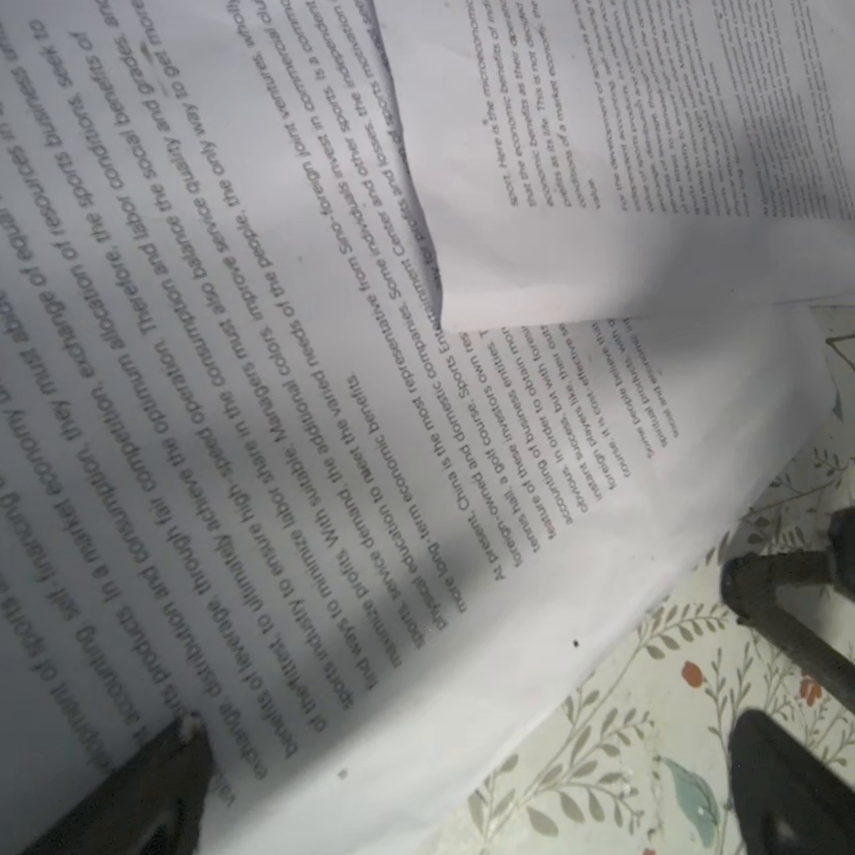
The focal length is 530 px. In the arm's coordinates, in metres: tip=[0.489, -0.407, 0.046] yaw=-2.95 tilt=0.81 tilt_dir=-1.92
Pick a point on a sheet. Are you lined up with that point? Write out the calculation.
Sheet: pixel (123, 470)
Where the gripper would land if lowered straight down: (405, 709)
Gap right in the image ≈ -0.057 m
Gap up in the image ≈ 0.046 m
Image right, in the arm's axes = (cos(yaw), sin(yaw)) = (cos(-2.95), sin(-2.95)) = (-0.982, -0.190)
Image up, in the arm's axes = (-sin(yaw), cos(yaw)) = (0.190, -0.982)
Move = gap right · image right + gap up · image up = -0.057 · (-0.982, -0.190) + 0.046 · (0.190, -0.982) = (0.065, -0.034) m
Goal = tip + move = (0.489, -0.407) + (0.065, -0.034) = (0.554, -0.441) m
Length of the move = √(0.065² + (-0.034)²) = 0.073 m
Lined up (within 0.02 m)? 0.073 ≥ 0.02, so no
